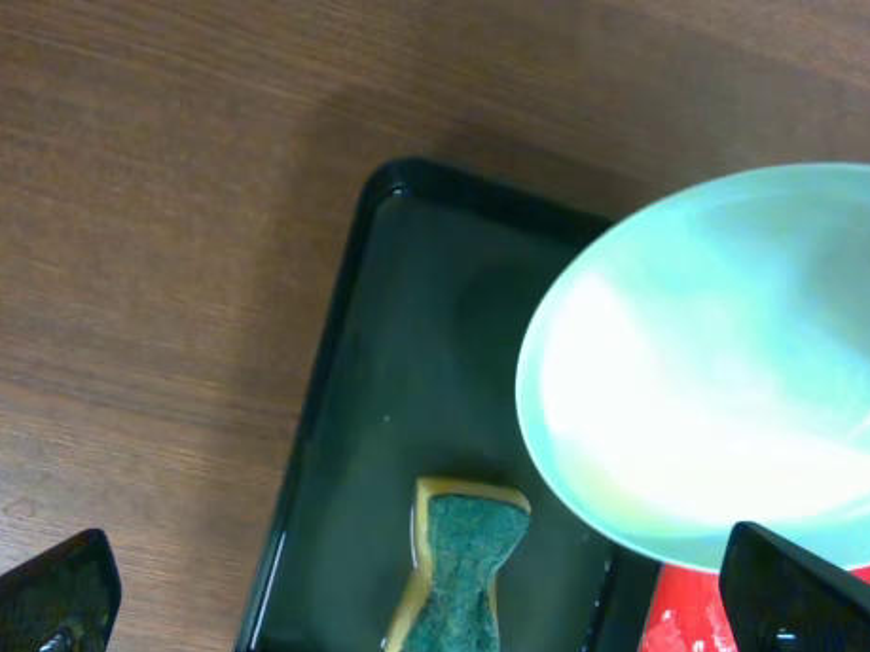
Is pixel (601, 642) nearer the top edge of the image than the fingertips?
No.
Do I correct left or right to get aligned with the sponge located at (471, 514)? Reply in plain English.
For the sponge located at (471, 514), it's right.
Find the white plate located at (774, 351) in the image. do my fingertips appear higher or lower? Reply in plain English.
The fingertips are lower in the image.
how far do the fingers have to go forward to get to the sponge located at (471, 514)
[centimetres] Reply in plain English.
Around 15.7 centimeters to go.
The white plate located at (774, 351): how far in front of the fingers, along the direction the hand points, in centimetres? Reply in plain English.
13.8 centimeters from the fingertips.
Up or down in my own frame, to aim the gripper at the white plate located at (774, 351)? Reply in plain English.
The gripper should go down.
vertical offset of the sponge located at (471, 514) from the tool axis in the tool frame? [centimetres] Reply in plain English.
Move the gripper 13.0 centimeters down.
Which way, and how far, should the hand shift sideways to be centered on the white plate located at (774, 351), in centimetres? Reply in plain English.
13.4 centimeters right, more or less.
